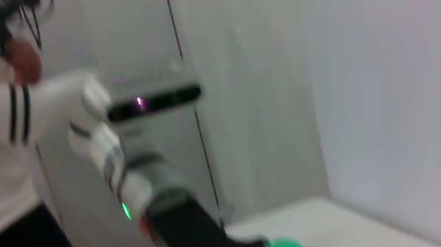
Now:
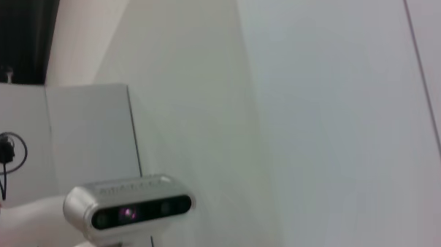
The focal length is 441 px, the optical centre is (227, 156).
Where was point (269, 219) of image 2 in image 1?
[301, 61]
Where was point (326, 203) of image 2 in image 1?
[358, 51]
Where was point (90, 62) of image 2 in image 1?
out of view
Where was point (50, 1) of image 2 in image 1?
out of view
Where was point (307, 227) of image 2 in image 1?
[338, 75]
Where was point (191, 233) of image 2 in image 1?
[225, 72]
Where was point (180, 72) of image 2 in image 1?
out of view
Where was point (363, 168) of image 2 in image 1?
[401, 15]
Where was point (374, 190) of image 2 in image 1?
[410, 40]
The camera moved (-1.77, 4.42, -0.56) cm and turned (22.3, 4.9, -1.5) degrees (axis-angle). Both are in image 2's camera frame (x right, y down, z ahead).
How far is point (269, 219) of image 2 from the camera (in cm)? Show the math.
Match in image 1: (301, 61)
Lens distortion: small
Corrected for the turn = (301, 61) rotated by (-22.3, -4.9, 1.5) degrees = (262, 237)
Disparity in y = 237 - 219 = 18 px
Pixels from centre = 237 - 156 = 81 px
Depth = (focal length * move down - pixels from centre * move ahead) / disparity = (441 * 4.42 - 81 * (-0.56)) / 18 = (1949.22 - (-45.36)) / 18 = 1994.58 / 18 = 110.8 cm
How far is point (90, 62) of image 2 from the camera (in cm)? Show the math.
Match in image 1: out of view, so can't triangulate
Estimated depth: about 251.6 cm
